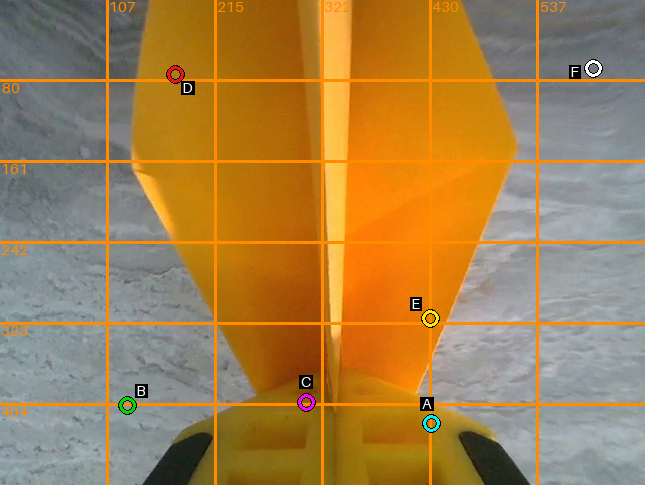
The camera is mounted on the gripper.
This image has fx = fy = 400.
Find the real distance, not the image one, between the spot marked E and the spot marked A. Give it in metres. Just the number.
0.028
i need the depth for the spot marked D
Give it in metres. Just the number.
0.072
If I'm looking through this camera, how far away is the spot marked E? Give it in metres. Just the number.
0.090
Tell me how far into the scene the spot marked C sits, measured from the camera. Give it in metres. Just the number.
0.074
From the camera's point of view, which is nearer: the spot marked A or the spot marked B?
spot marked A
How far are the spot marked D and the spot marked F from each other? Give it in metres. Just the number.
0.111
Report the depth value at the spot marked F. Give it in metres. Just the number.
0.110
